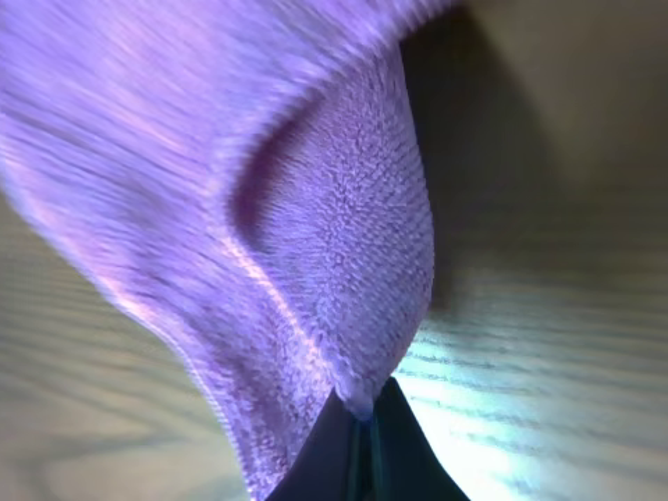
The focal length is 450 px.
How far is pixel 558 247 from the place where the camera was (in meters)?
0.119

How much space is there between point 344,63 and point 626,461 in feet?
0.444

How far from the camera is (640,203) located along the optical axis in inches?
4.31

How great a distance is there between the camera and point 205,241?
16.1cm

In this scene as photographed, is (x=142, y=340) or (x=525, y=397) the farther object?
(x=142, y=340)

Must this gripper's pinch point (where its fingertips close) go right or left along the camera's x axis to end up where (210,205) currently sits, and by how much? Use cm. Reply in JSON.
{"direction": "left", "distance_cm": 4.7}

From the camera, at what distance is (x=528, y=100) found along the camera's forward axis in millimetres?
118

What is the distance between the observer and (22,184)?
199 mm

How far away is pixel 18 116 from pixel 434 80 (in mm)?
176

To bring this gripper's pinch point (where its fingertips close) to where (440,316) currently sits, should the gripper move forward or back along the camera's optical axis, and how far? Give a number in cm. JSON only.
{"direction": "forward", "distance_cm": 4.0}

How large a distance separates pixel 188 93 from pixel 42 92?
7.5 centimetres

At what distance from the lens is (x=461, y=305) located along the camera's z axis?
0.132m

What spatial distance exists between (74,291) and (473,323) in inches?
6.65

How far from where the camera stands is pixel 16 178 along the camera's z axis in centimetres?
20.1

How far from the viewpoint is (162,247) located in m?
0.169

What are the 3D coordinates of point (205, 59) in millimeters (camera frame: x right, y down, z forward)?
(-43, -64, 152)

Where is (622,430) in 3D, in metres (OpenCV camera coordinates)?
(0.078, 0.049, 0.118)

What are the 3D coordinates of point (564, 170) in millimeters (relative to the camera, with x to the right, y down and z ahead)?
(61, -21, 116)

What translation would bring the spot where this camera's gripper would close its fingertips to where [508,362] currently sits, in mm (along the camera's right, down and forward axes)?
(46, -2, 33)

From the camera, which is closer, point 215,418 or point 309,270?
point 309,270

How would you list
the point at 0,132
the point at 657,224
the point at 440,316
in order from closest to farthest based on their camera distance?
the point at 657,224, the point at 440,316, the point at 0,132

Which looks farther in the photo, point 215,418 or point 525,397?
point 215,418

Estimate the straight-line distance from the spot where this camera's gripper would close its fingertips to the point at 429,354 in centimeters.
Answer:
4.9

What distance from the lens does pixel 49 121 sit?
0.188 metres

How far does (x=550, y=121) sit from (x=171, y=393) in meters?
0.167

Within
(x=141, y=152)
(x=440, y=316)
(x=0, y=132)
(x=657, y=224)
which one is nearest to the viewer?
(x=657, y=224)

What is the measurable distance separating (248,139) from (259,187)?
16 millimetres
